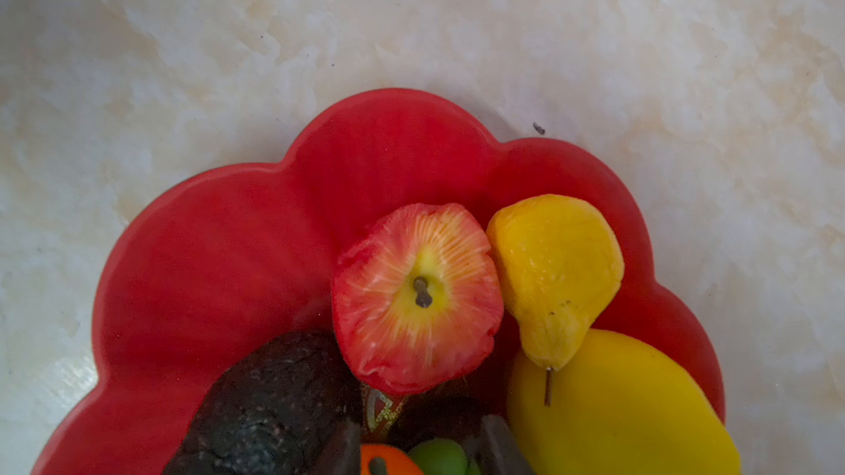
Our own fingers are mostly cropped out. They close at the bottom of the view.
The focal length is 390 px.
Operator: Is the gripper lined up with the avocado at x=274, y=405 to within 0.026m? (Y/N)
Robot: N
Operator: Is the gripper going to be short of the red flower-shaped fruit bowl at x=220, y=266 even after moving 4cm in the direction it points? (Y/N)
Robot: Y
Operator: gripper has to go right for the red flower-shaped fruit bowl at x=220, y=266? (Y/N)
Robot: N
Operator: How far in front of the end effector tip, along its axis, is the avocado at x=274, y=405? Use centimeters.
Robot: ~2.3cm
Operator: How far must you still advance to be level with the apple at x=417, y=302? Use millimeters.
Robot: ~43mm
